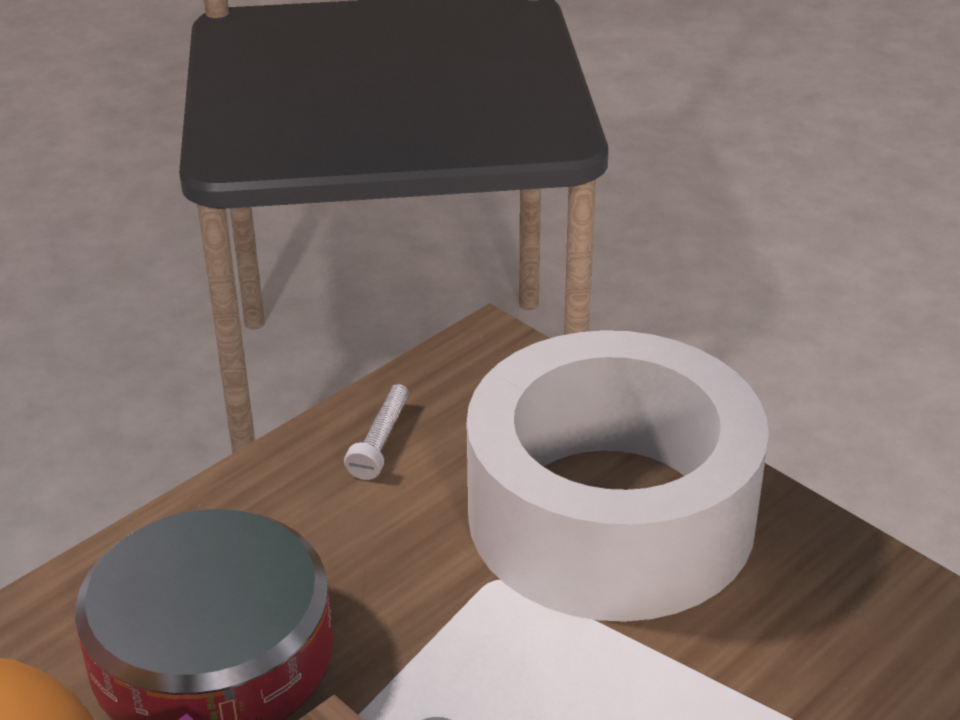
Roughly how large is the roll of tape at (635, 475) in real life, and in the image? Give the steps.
Actual size: about 10.6 cm
Opposite edges: (468, 475), (762, 475)
Size in the image = 762 - 468 = 294 px
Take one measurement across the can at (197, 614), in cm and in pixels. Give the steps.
Actual size: about 8.5 cm
Opposite edges: (75, 614), (330, 614)
Size in the image = 330 - 75 = 255 px
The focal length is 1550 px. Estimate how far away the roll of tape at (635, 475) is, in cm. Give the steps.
Depth = focal length * actual size / size in the image = 1550 * 10.6 / 294 = 55.9 cm
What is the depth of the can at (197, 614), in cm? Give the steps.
Depth = focal length * actual size / size in the image = 1550 * 8.5 / 255 = 51.7 cm
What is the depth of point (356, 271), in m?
2.23
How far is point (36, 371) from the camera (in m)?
2.05
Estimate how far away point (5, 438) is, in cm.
194.6
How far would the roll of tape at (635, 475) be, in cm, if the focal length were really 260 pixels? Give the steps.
Depth = focal length * actual size / size in the image = 260 * 10.6 / 294 = 9.4 cm
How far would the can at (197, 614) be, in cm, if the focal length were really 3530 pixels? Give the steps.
Depth = focal length * actual size / size in the image = 3530 * 8.5 / 255 = 117.7 cm
